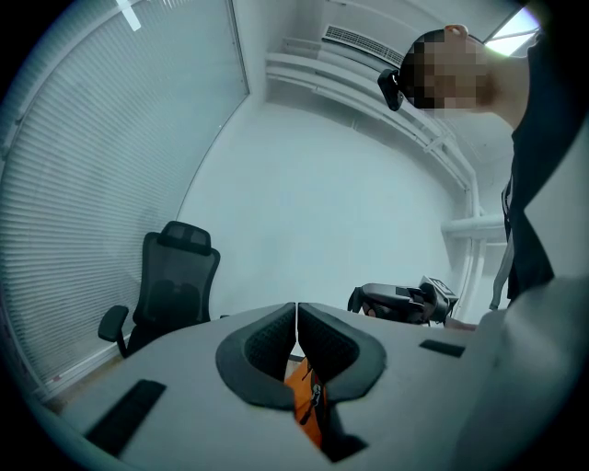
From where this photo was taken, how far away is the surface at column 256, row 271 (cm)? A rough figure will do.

106 cm.

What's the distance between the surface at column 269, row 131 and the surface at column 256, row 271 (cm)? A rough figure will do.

139 cm.

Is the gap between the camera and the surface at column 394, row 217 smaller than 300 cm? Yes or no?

Yes.

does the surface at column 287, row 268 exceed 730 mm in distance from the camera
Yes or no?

Yes.

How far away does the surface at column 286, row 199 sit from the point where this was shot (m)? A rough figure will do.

1.16 m.

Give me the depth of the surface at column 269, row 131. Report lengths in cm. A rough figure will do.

124 cm.

